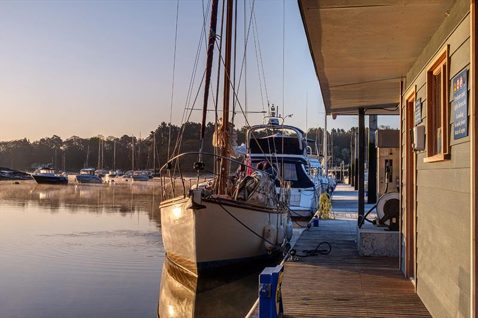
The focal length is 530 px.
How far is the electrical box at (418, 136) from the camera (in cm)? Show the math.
Edges: (417, 125), (418, 151)
Real size ≈ 30.1 cm
Size in the image = √((418 - 417)² + (151 - 125)²) = 26 px
Distance from the camera = focal length × real size / size in the image = 530 × 30.1 / 26 = 613.6 cm
